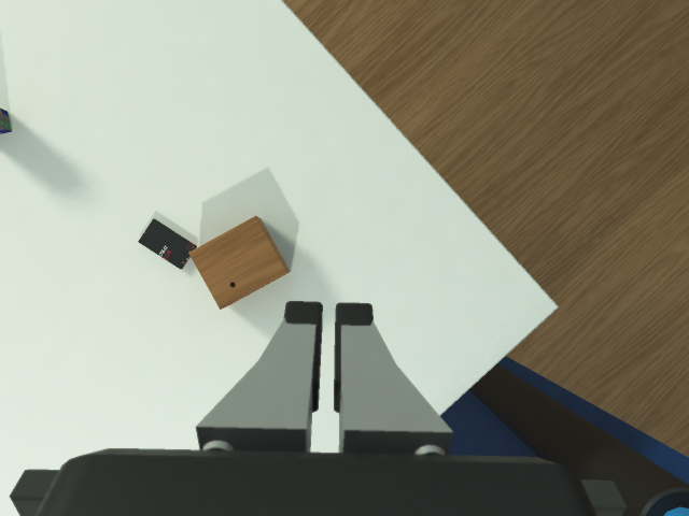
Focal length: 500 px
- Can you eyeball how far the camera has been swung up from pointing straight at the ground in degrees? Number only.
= 1
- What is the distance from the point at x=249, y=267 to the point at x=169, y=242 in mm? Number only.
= 94
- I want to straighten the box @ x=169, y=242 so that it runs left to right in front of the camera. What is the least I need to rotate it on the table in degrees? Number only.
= 33
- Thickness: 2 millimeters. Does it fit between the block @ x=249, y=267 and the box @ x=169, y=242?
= Yes.
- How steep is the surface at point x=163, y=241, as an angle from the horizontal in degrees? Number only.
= 0
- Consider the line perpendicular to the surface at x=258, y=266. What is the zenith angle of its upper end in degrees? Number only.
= 0
